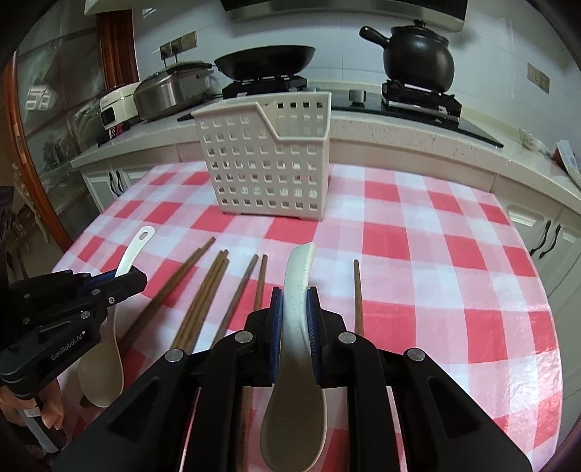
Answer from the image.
<question>Depth-wise, the spot at pixel (119,216) or the spot at pixel (333,291): which comes first?
(A) the spot at pixel (333,291)
(B) the spot at pixel (119,216)</question>
<answer>A</answer>
<question>Depth-wise, the spot at pixel (461,260) or the spot at pixel (173,90): which comes first?
(A) the spot at pixel (173,90)
(B) the spot at pixel (461,260)</question>
<answer>B</answer>
<question>Depth-wise, the spot at pixel (401,149) or the spot at pixel (208,86): which comes first?
(A) the spot at pixel (401,149)
(B) the spot at pixel (208,86)</question>
<answer>A</answer>
<question>Distance between the spot at pixel (333,291) and the spot at pixel (461,260) please
(A) 28.7 cm
(B) 16.5 cm</question>
<answer>B</answer>
<question>Compute the depth of the spot at pixel (334,126) in camera coordinates.
(A) 33.9 cm
(B) 16.6 cm
(C) 69.2 cm</question>
<answer>A</answer>
<question>what is distance between the spot at pixel (173,90) and the spot at pixel (208,86)
(A) 11.0 cm
(B) 19.7 cm
(C) 6.1 cm</question>
<answer>B</answer>
